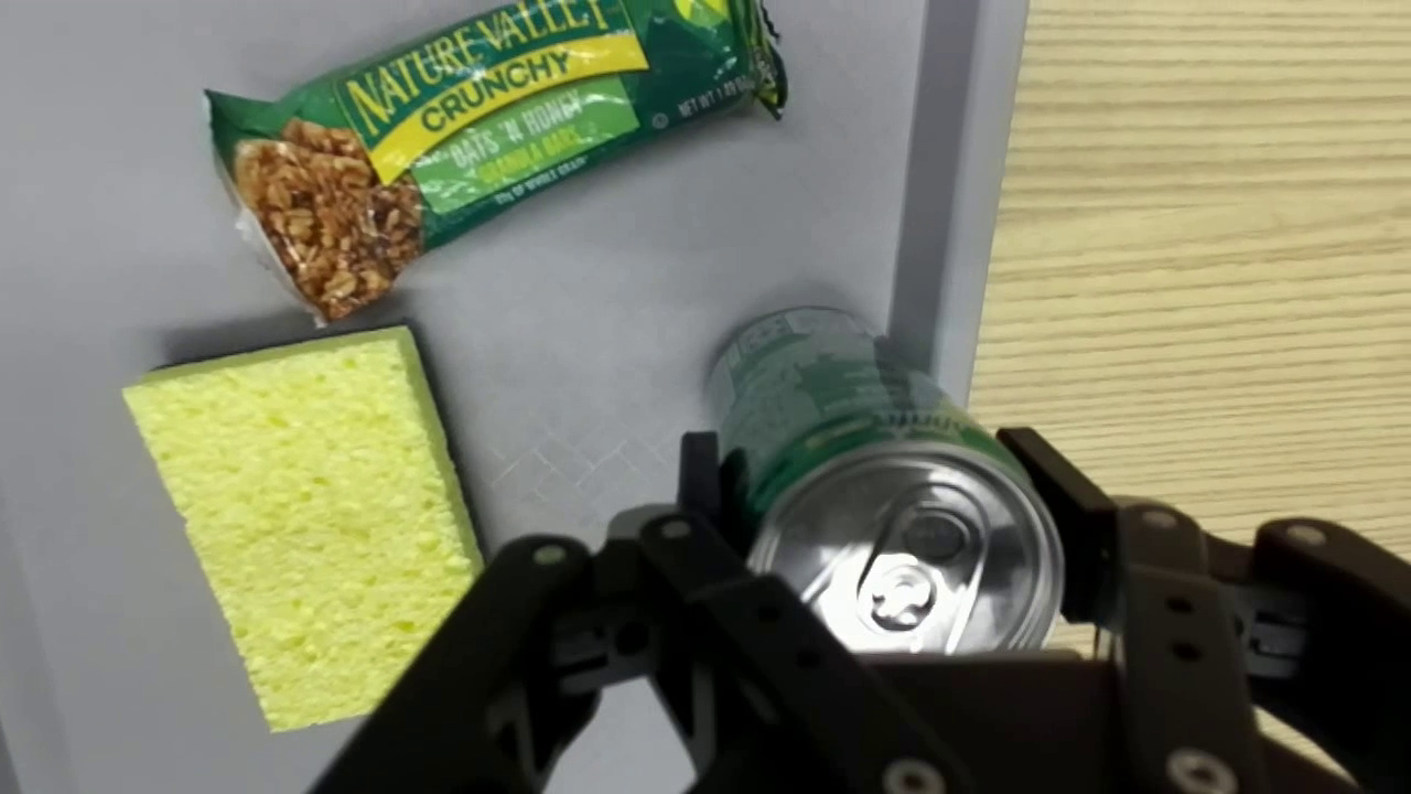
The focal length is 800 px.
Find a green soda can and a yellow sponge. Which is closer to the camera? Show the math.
Green soda can: pixel (810, 387), depth ≈ 15.8 cm
Yellow sponge: pixel (314, 529), depth ≈ 21.6 cm
Depths: 15.8 < 21.6
Closer: green soda can
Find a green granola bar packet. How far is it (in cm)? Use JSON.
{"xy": [497, 122], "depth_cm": 18.1}
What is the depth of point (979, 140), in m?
0.199
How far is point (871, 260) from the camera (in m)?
0.223
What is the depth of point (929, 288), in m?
0.216
